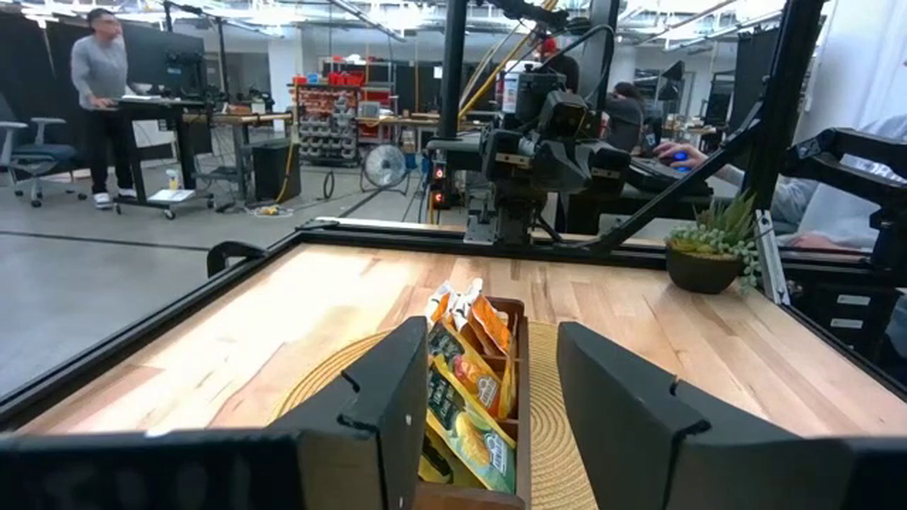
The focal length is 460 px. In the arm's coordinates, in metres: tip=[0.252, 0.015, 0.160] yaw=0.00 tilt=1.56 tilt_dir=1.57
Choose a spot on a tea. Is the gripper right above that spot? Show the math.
Tea: at (468, 383)
Going straight down, the gripper lands: below the image
Error right in the image: about 0.002 m
Error up in the image: about 0.182 m
Image right, in the arm's axes = (cos(yaw), sin(yaw)) = (cos(0.00), sin(0.00)) = (1.000, 0.000)
Image up, in the arm's axes = (-sin(yaw), cos(yaw)) = (0.000, 1.000)
Move = error right * image right + error up * image up = 0.002 * (1.000, 0.000) + 0.182 * (0.000, 1.000) = (0.002, 0.182) m
Goal = tip + move = (0.252, 0.015) + (0.002, 0.182) = (0.254, 0.197) m
Distance to move = sqrt(0.002^2 + 0.182^2) = 0.182 m
Lined up (within 0.02 m)? 0.182 >= 0.02, so no
